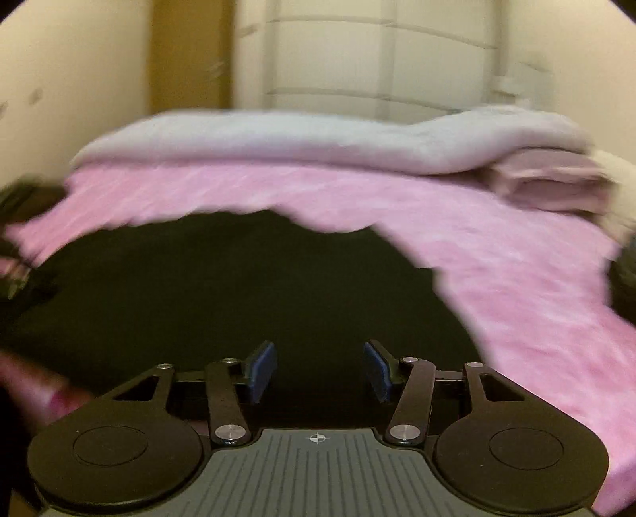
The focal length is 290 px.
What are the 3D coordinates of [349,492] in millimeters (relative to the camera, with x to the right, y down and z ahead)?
(7, 36, 42)

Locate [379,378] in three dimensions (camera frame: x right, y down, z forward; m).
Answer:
(0.026, 0.036, 0.104)

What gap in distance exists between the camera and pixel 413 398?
2.84 inches

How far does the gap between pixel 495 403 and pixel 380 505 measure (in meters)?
0.04

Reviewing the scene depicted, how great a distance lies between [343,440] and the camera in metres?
0.06

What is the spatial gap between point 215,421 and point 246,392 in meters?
0.03

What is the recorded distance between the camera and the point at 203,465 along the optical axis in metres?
0.05

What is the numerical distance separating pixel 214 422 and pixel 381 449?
0.04 metres

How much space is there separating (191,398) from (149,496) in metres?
0.05

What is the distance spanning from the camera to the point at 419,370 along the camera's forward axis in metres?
0.09

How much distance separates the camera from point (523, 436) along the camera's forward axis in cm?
4.8

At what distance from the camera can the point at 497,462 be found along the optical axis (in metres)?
0.04

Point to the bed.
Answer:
(298, 189)

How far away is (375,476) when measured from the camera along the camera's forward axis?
0.149 ft

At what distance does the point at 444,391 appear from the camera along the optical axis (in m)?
0.08
